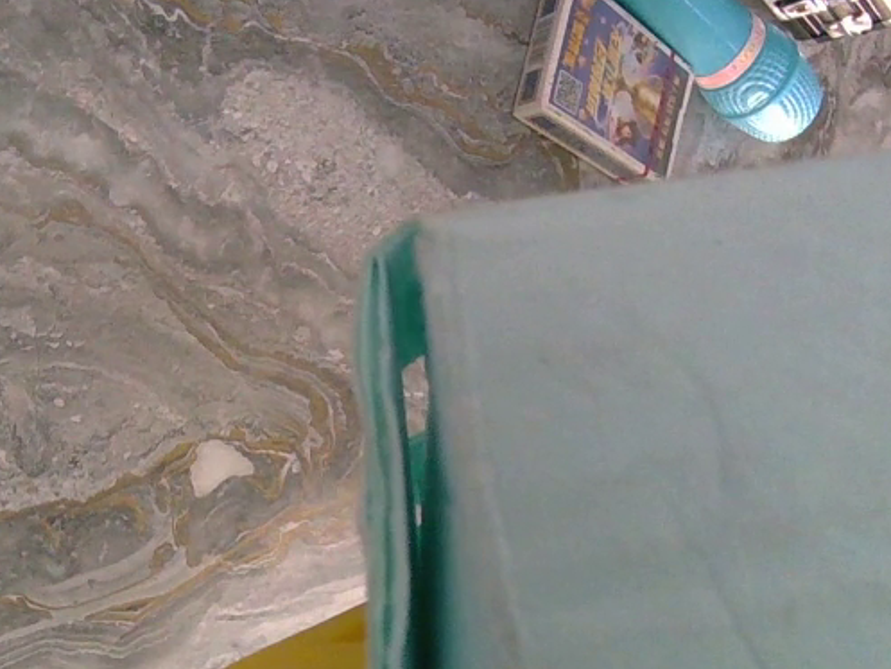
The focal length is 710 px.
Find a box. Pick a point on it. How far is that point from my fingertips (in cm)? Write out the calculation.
Where the fingertips would meet: at (429, 644), depth ≈ 9.3 cm
Box: at (603, 90), depth ≈ 29.7 cm
Ahead = object depth − fingertip depth = 29.7 − 9.3 = 20.4 cm
Right of the fingertips ≈ 7.7 cm
Down from the fingertips ≈ -15.7 cm
Distance = √(ahead² + right² + down²) = √(20.4² + 7.7² + (-15.7)²) = 26.9 cm
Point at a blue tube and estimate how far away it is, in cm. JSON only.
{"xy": [755, 78], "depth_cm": 33.1}
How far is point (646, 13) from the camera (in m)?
0.304
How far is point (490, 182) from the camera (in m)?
0.291
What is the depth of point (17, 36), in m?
0.189
